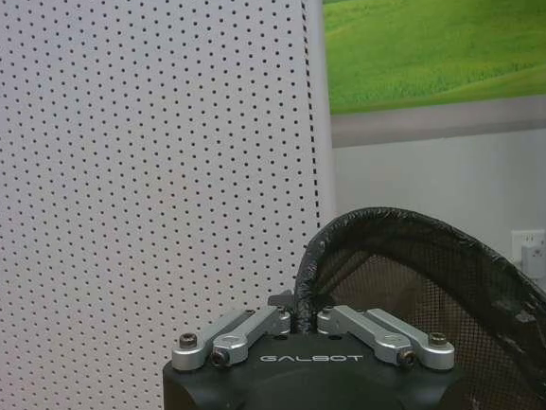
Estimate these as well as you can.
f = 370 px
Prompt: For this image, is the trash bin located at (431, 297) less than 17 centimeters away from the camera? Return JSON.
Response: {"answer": false}

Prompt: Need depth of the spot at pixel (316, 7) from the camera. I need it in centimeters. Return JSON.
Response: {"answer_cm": 47.7}

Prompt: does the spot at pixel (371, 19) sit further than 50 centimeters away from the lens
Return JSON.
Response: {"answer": true}

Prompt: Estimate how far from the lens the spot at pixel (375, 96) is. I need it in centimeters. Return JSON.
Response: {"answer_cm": 96.6}

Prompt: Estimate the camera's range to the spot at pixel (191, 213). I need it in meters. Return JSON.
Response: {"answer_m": 0.499}

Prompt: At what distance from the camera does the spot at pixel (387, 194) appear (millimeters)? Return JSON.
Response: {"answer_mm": 978}

